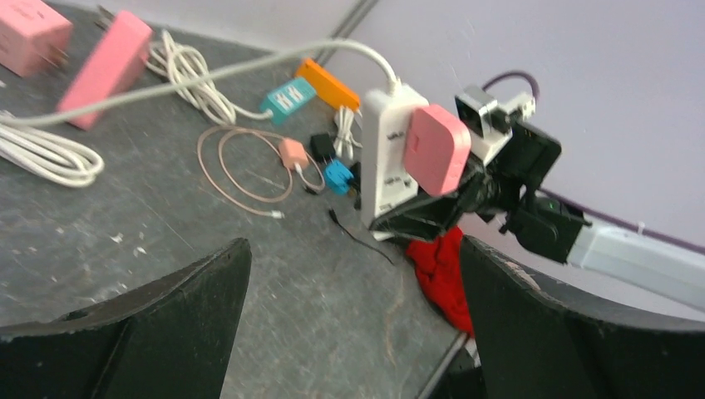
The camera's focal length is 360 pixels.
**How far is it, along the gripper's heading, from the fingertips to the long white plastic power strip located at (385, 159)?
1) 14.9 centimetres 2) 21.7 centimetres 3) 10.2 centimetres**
1

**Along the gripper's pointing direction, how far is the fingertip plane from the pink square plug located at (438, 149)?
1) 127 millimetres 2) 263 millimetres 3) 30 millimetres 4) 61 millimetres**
1

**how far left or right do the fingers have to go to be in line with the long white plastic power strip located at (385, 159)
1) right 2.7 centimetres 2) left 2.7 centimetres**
1

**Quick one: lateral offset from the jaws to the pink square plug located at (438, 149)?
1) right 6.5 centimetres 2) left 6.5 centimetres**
1

